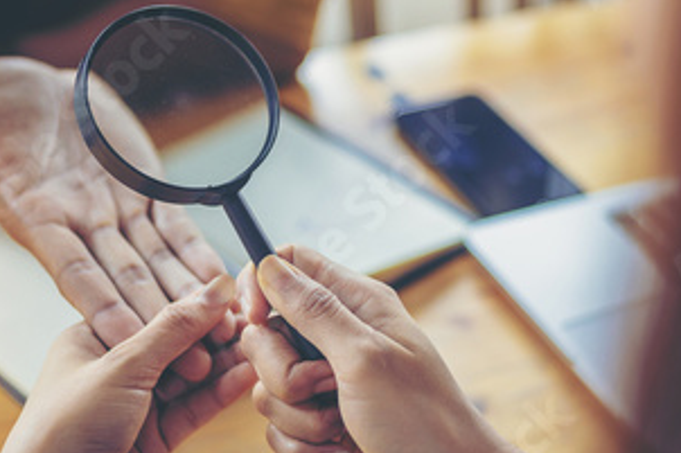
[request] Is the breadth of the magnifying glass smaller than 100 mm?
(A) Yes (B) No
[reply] (A)
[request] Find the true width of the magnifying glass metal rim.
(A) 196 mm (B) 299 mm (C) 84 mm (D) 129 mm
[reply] (C)
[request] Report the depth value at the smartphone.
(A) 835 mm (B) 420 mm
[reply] (A)
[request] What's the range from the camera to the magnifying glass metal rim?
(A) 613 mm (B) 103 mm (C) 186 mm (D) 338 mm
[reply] (A)
